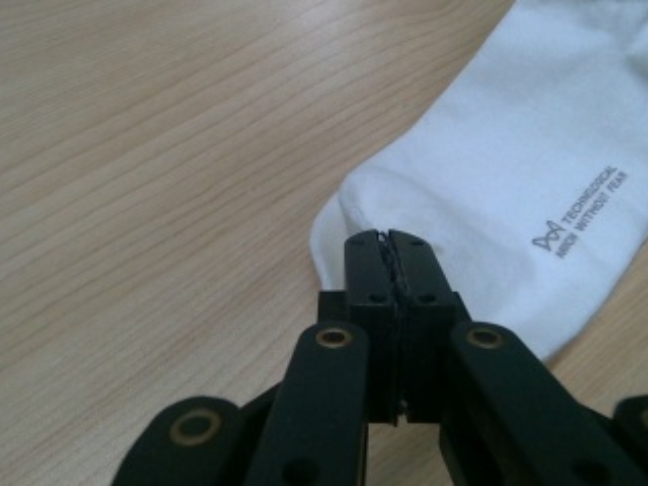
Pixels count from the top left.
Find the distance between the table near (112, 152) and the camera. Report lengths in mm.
172 millimeters
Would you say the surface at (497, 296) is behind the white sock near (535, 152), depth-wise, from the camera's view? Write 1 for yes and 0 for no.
0
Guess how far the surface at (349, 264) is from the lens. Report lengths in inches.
3.5 inches
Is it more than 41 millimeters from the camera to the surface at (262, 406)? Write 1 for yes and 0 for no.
1
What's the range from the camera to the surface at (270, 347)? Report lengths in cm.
13.3 centimeters
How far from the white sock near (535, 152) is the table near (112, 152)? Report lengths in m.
0.155 meters
